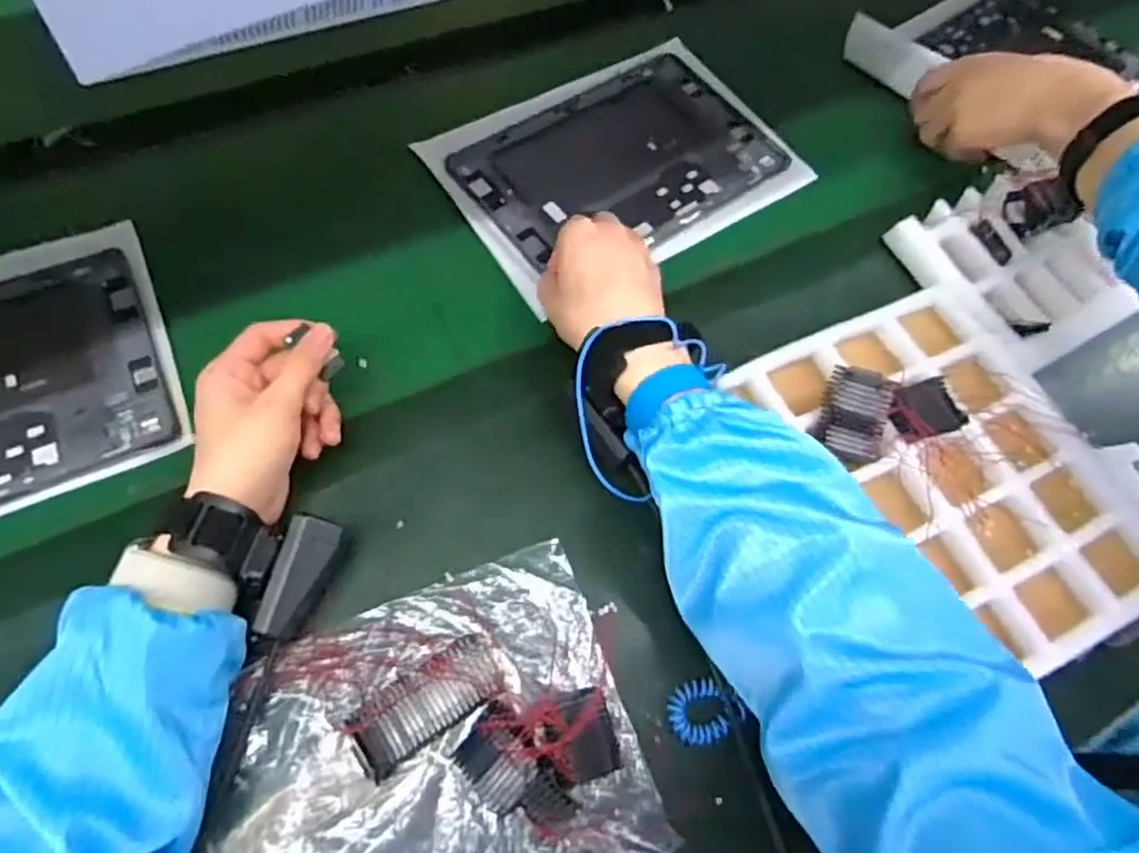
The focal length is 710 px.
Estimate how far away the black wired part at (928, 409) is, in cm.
47.6
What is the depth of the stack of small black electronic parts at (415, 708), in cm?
39.3
